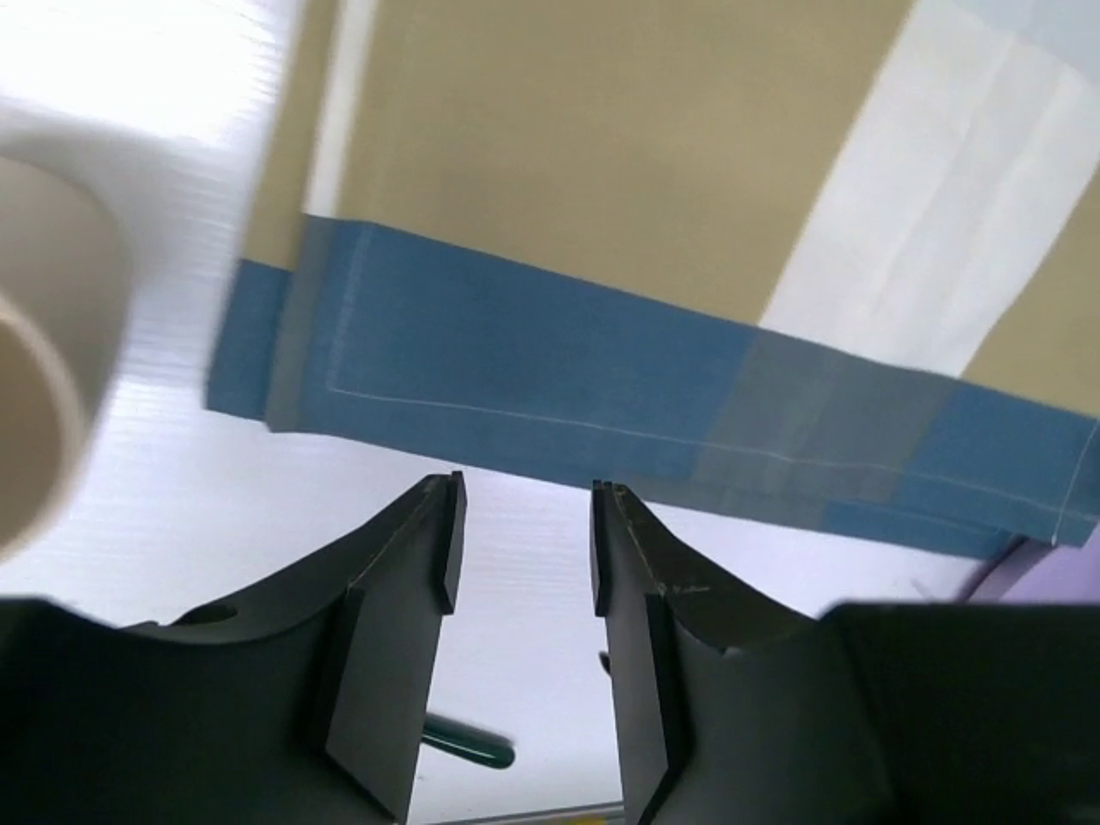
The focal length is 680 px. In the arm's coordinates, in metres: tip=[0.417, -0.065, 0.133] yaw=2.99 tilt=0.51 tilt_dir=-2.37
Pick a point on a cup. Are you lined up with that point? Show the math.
Cup: at (42, 363)
Going straight down, the gripper lands at: (433, 326)
Offset right in the picture ≈ -0.085 m
Offset up in the picture ≈ 0.037 m (as if seen from straight overhead; perspective puts the point's pixel below the landing spot)
Picture right, in the arm's axes = (cos(yaw), sin(yaw)) = (cos(2.99), sin(2.99)) = (-0.989, 0.151)
Picture up, in the arm's axes = (-sin(yaw), cos(yaw)) = (-0.151, -0.989)
Move = offset right · picture right + offset up · picture up = -0.085 · (-0.989, 0.151) + 0.037 · (-0.151, -0.989) = (0.078, -0.049) m
New position = tip + move = (0.417, -0.065) + (0.078, -0.049) = (0.495, -0.114) m
Distance to move = √(0.078² + (-0.049)²) = 0.092 m
Lined up (within 0.02 m)? 0.092 ≥ 0.02, so no
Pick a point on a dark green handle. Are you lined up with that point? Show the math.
Dark green handle: at (464, 743)
Going straight down, the gripper lands at: (433, 326)
Offset right in the picture ≈ 0.000 m
Offset up in the picture ≈ -0.240 m
Picture right, in the arm's axes = (cos(yaw), sin(yaw)) = (cos(2.99), sin(2.99)) = (-0.989, 0.151)
Picture up, in the arm's axes = (-sin(yaw), cos(yaw)) = (-0.151, -0.989)
Move = offset right · picture right + offset up · picture up = 0.000 · (-0.989, 0.151) + (-0.240) · (-0.151, -0.989) = (0.036, 0.237) m
New position = tip + move = (0.417, -0.065) + (0.036, 0.237) = (0.453, 0.172) m
Distance to move = √(0.036² + 0.237²) = 0.240 m
Lined up (within 0.02 m)? 0.240 ≥ 0.02, so no
